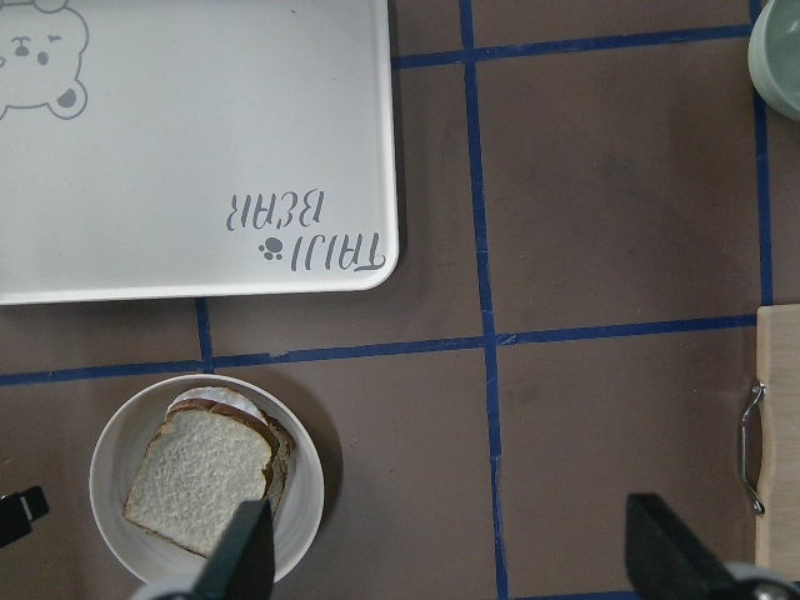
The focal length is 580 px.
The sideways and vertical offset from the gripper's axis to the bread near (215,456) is 0.16 m to the left and 0.10 m down.
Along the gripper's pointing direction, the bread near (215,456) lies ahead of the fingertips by 0.30 m.
